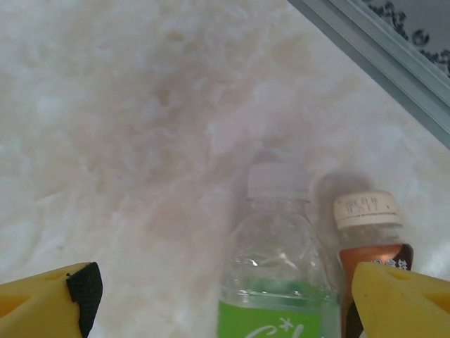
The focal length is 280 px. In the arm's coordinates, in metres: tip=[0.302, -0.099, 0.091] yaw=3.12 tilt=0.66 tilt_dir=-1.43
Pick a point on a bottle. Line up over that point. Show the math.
Bottle: pixel (278, 293)
Where the gripper would land: (235, 264)
Offset right in the picture ≈ 0.018 m
Offset up in the picture ≈ -0.011 m
Picture right, in the arm's axes = (cos(yaw), sin(yaw)) = (cos(3.12), sin(3.12)) = (-1.000, 0.022)
Picture up, in the arm's axes = (-sin(yaw), cos(yaw)) = (-0.022, -1.000)
Move = offset right × picture right + offset up × picture up = 0.018 × (-1.000, 0.022) + (-0.011) × (-0.022, -1.000) = (-0.018, 0.011) m
Goal = tip + move = (0.302, -0.099) + (-0.018, 0.011) = (0.284, -0.088) m
Length of the move = √((-0.018)² + 0.011²) = 0.021 m
Lined up to begin with (within 0.02 m)? 0.021 ≥ 0.02, so no
